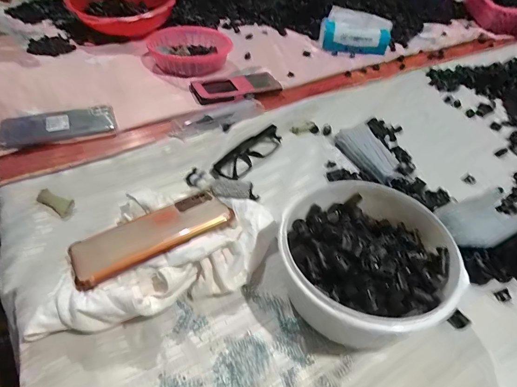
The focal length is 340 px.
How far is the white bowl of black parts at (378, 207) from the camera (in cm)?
33.1
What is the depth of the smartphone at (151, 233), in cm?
35.8
